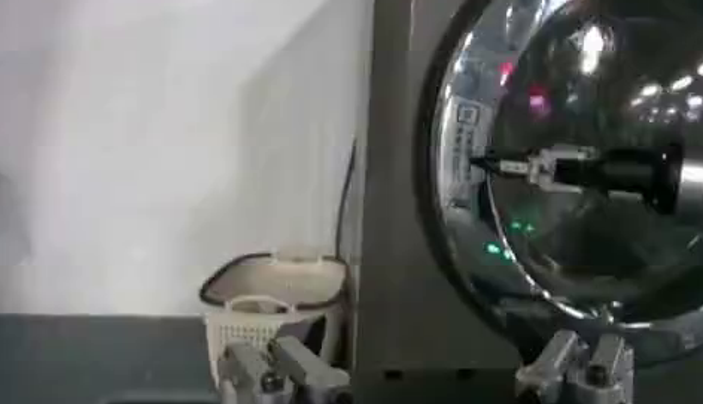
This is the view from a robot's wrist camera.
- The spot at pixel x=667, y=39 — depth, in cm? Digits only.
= 59.9
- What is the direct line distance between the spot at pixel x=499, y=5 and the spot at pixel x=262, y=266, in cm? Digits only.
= 64.9
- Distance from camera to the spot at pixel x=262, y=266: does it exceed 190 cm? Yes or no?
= no
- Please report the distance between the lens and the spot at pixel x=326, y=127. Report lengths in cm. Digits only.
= 108.2
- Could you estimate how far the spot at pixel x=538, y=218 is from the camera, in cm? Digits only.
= 62.1
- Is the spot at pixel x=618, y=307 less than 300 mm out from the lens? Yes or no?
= no
